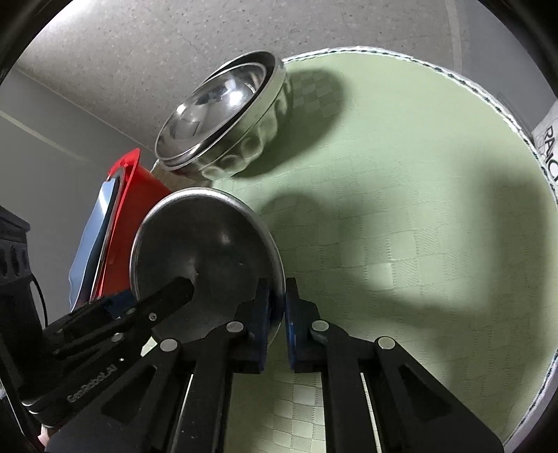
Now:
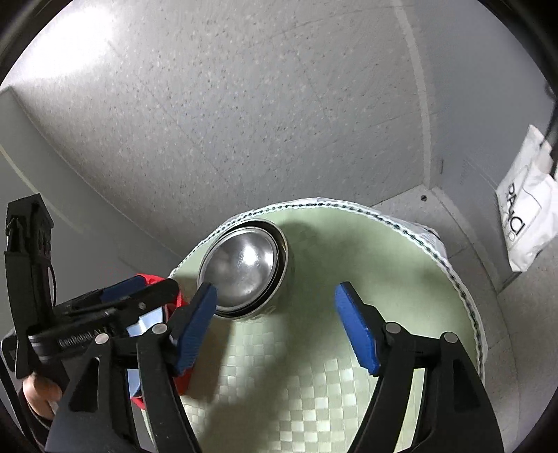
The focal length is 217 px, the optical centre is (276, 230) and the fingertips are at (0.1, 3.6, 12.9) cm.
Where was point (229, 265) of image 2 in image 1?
[206, 113]
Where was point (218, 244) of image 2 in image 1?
[195, 92]
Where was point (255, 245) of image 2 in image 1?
[242, 81]
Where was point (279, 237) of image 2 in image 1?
[271, 63]
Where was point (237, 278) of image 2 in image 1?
[213, 125]
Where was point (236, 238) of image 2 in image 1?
[220, 79]
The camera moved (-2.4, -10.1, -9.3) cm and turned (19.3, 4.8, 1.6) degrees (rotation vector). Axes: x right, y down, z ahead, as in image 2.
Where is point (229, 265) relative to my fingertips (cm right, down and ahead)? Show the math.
In image 1: (206, 113)
Lens distortion: too large to triangulate
Depth by eye ≈ 31.1 cm
Right of the camera ≈ -6.9 cm
Down from the camera ≈ 5.2 cm
Offset = (right, down, depth) - fingertips = (-6.9, 5.2, 31.1) - (0.1, 3.6, 12.9) = (-7.0, 1.6, 18.2) cm
Would closing now pinch that exact spot? no
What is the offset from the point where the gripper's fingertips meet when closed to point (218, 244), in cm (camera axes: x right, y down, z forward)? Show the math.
In image 1: (195, 92)
Lens distortion: too large to triangulate
Depth by eye ≈ 32.0 cm
Right of the camera ≈ -8.8 cm
Down from the camera ≈ 2.1 cm
Offset = (right, down, depth) - fingertips = (-8.8, 2.1, 32.0) - (0.1, 3.6, 12.9) = (-8.9, -1.5, 19.1) cm
Would closing now pinch that exact spot? no
